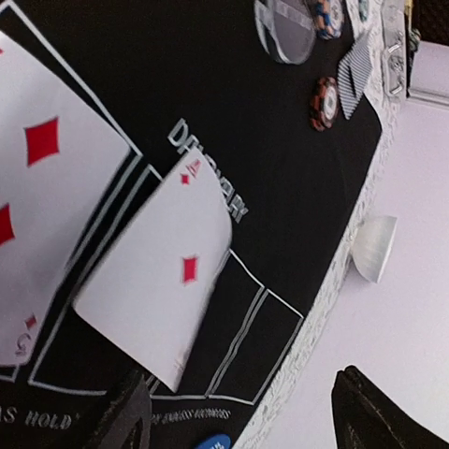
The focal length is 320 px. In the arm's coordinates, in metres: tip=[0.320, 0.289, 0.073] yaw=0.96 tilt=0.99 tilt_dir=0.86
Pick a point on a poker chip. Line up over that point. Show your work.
Poker chip: pixel (324, 102)
Spot straight below the gripper: (122, 314)
Error right in the picture ~ 0.185 m
Error up in the picture ~ 0.057 m
Picture right, in the arm's axes = (cos(yaw), sin(yaw)) = (cos(0.96), sin(0.96)) = (0.574, 0.819)
Picture up, in the arm's axes = (-sin(yaw), cos(yaw)) = (-0.819, 0.574)
Move = error right * picture right + error up * picture up = 0.185 * (0.574, 0.819) + 0.057 * (-0.819, 0.574) = (0.060, 0.184) m
New position = tip + move = (0.320, 0.289) + (0.060, 0.184) = (0.380, 0.473) m
Length of the move = sqrt(0.060**2 + 0.184**2) = 0.194 m
Lined up before moving (within 0.02 m)? 0.194 >= 0.02, so no
